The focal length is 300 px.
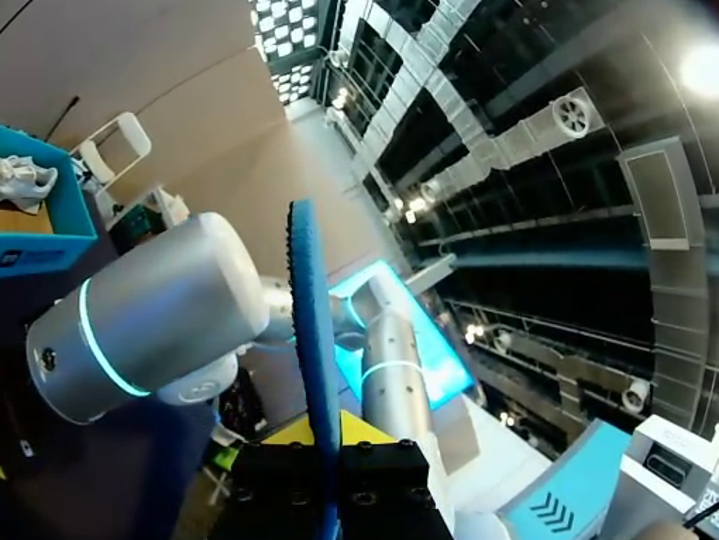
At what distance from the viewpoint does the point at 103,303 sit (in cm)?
12.8

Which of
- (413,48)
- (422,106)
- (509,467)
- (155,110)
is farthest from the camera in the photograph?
(422,106)

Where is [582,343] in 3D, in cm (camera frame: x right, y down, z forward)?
(381.8, 110.9, 389.7)

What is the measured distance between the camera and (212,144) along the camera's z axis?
2.158m

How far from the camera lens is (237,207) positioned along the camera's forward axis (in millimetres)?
2271

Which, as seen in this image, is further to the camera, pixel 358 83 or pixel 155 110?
pixel 358 83

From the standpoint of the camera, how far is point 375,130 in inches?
232.26

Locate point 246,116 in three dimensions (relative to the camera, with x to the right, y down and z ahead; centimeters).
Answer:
(-92.4, -133.1, 216.8)

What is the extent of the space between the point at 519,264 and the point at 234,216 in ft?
14.279

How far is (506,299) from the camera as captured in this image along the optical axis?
18.341 feet

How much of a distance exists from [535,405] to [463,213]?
4.443 m

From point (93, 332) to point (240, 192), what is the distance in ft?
7.929

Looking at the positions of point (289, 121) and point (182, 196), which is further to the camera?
point (289, 121)

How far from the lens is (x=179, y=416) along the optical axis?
0.678m

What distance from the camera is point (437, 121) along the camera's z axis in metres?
4.608

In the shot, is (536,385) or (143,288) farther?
(536,385)

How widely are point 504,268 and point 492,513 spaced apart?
18.181 ft

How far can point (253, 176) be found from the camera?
7.618 feet

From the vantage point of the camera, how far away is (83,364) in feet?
0.377

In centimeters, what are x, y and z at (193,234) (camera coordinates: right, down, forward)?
(-9.7, -2.3, 15.7)

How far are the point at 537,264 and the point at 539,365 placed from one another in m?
2.431

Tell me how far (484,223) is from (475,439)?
420.6 centimetres

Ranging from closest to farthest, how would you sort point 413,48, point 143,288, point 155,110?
point 143,288
point 155,110
point 413,48
